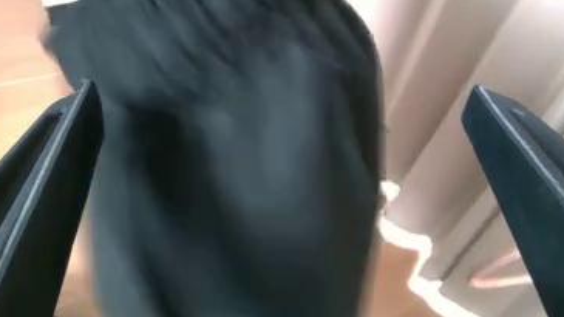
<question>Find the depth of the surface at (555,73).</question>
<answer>~85.6cm</answer>
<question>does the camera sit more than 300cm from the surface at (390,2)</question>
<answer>No</answer>
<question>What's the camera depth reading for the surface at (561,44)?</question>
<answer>~82.3cm</answer>
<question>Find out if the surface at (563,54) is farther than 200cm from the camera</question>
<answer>No</answer>
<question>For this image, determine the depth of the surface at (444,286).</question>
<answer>~132.7cm</answer>
